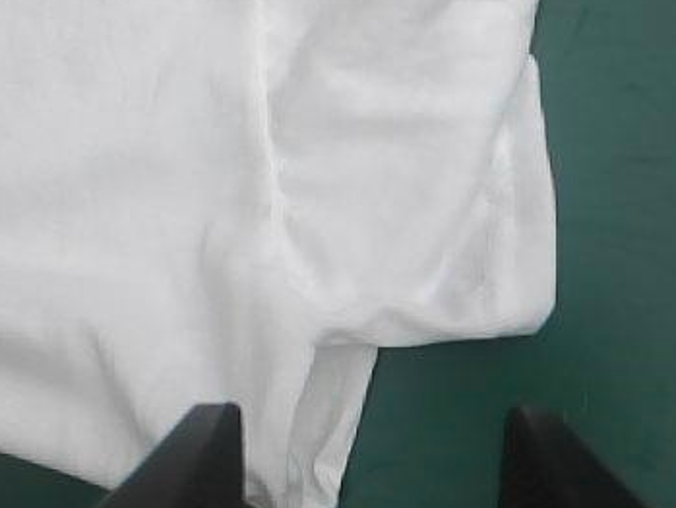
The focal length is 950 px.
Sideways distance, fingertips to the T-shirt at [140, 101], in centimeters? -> From here, 7.0cm left.
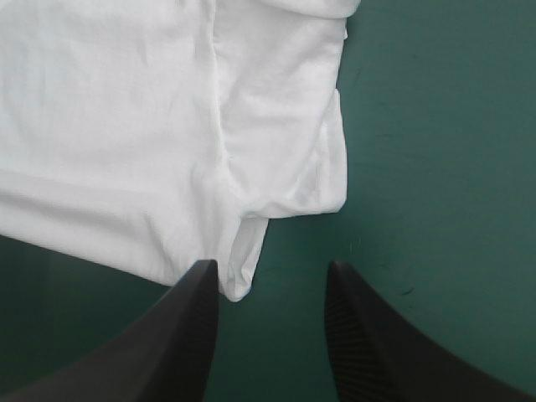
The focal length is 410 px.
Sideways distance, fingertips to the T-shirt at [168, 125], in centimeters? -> From here, 7.1cm left.
